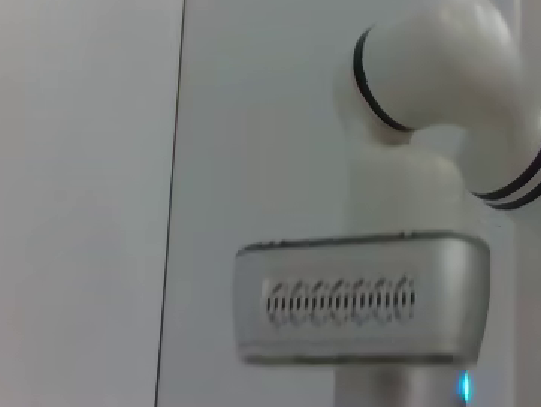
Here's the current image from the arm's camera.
The spot at pixel column 99, row 26 has a depth from the camera of 927 mm.
The spot at pixel column 117, row 121 sits 952 mm from the camera.
Comparing how far the spot at pixel column 540, row 371 and the spot at pixel column 214, row 344 are from the camera, the nearer is the spot at pixel column 214, row 344.
The spot at pixel column 201, row 276 sits 1027 mm from the camera.
